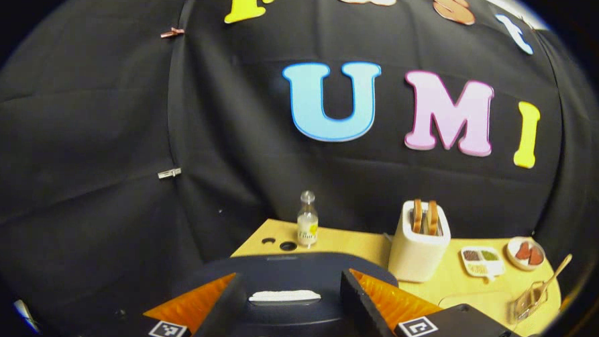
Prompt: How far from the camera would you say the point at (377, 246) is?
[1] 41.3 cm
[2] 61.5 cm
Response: [2]

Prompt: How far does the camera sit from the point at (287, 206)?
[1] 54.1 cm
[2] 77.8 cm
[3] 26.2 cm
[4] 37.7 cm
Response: [2]

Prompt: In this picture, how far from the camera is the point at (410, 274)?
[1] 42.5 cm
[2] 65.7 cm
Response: [1]

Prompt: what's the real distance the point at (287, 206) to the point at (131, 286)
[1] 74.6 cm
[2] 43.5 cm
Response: [1]

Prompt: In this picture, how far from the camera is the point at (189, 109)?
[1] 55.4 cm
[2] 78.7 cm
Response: [2]

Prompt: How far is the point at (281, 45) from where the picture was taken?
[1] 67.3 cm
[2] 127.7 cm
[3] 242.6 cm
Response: [1]

